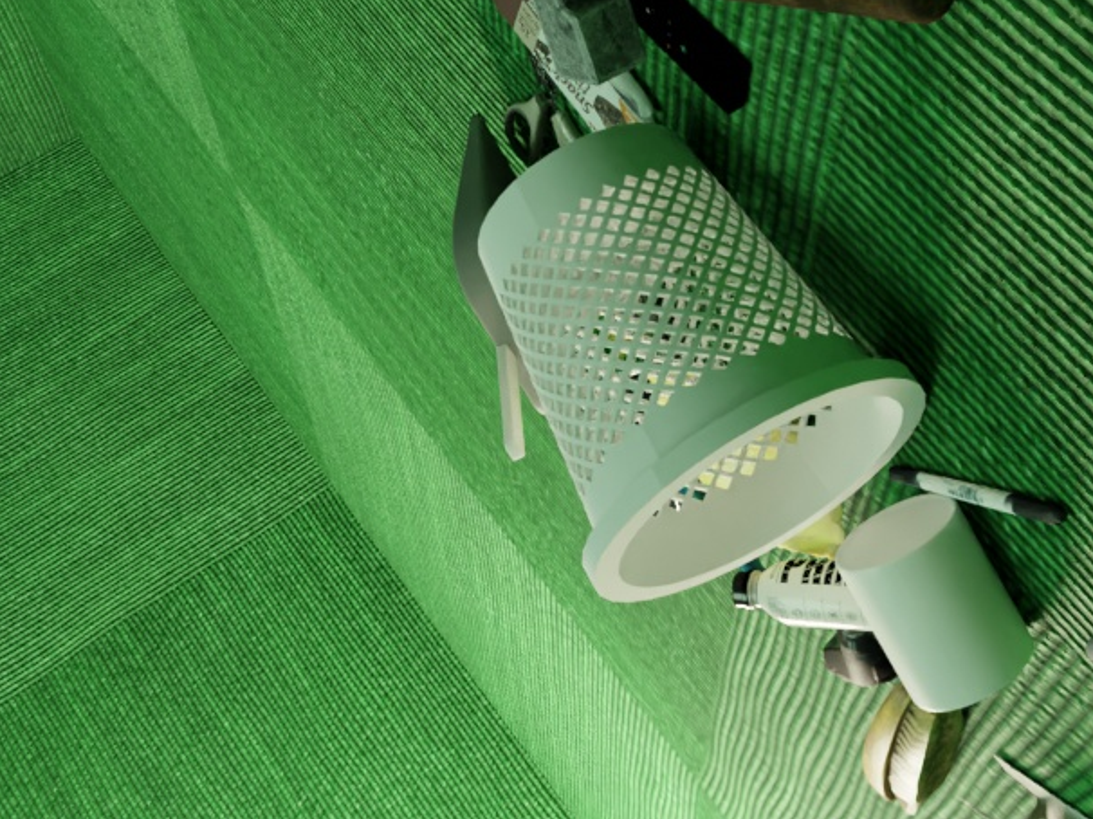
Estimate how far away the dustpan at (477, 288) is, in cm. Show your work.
Opposite edges: (534, 130), (521, 459)
Physical size across the line of sight ≈ 21.7 cm
Apparent size = √((534 - 521)² + (459 - 130)²) = 329 px
Focal length ≈ 1660 px
Depth = focal length · physical size / apparent size = 1660 · 21.7 / 329 = 109.5 cm
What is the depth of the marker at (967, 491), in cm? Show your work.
Opposite edges: (888, 472), (1069, 514)
Physical size across the line of sight ≈ 9.7 cm
Apparent size = √((1069 - 888)² + (514 - 472)²) = 186 px
Depth = focal length · physical size / apparent size = 1660 · 9.7 / 186 = 86.6 cm
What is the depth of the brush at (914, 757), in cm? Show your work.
Opposite edges: (955, 710), (909, 814)
Physical size across the line of sight ≈ 7.4 cm
Apparent size = √((955 - 909)² + (814 - 710)²) = 114 px
Depth = focal length · physical size / apparent size = 1660 · 7.4 / 114 = 107.8 cm
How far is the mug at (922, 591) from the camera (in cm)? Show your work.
Opposite edges: (882, 509), (989, 698)
Physical size across the line of sight ≈ 12.0 cm
Apparent size = √((989 - 882)² + (698 - 509)²) = 217 px
Depth = focal length · physical size / apparent size = 1660 · 12.0 / 217 = 91.8 cm
